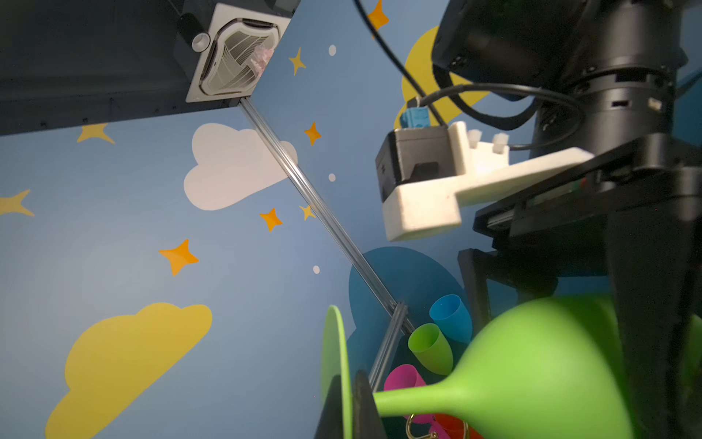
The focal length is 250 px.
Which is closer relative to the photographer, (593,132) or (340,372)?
(340,372)

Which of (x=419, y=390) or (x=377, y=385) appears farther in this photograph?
(x=377, y=385)

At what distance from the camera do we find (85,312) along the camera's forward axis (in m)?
0.398

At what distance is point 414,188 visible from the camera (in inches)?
4.21

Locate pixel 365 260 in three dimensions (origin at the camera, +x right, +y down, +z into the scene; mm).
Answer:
(69, 56, 885)

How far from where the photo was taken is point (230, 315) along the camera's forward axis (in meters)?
0.547

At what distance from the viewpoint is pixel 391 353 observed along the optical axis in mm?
776

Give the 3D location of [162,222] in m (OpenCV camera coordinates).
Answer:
(-0.384, -0.043, 0.516)

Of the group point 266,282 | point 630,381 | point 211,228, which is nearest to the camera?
point 630,381

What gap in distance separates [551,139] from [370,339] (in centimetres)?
76.4

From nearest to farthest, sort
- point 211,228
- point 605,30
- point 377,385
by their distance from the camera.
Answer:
point 605,30 < point 211,228 < point 377,385

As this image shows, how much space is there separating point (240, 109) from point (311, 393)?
790 millimetres

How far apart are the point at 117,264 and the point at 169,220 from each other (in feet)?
0.397

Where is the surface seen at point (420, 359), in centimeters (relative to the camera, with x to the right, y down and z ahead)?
(16.9, 24.4, 56.0)

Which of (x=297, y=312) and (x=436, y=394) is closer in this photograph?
(x=436, y=394)

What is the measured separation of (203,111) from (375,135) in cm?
47.5

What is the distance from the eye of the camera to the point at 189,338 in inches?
18.89

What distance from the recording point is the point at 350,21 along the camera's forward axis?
570mm

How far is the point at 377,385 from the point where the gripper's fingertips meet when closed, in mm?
684

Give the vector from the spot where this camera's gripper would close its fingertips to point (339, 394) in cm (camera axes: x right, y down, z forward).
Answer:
(-0.1, -0.6, -1.5)

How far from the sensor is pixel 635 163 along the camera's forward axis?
0.092 m

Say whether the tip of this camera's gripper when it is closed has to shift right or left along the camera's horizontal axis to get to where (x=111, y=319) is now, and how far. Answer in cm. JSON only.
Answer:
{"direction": "left", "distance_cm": 39.4}

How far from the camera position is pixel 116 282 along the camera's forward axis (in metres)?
0.435

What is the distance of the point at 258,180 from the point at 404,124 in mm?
665

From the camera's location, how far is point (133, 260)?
462 mm

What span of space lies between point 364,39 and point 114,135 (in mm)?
575

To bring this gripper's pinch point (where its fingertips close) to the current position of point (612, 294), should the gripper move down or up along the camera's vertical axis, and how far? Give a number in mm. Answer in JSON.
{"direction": "up", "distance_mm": 34}
